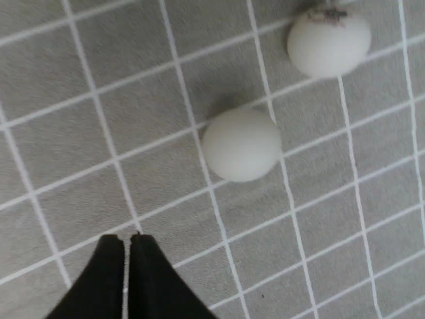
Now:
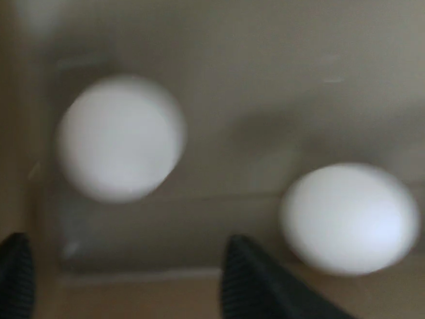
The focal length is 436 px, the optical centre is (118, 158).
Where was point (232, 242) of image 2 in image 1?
on the gripper
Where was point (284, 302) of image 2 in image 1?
on the gripper
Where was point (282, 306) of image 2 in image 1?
on the gripper
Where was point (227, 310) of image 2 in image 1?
on the gripper
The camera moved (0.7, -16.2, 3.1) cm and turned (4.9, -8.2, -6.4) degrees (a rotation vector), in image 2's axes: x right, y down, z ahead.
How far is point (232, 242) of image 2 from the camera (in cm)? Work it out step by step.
Same point in image 1: it moves with the camera, so can't triangulate
Depth ≈ 11.1 cm
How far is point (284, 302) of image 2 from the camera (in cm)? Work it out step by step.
Same point in image 1: it moves with the camera, so can't triangulate
Depth ≈ 8.2 cm
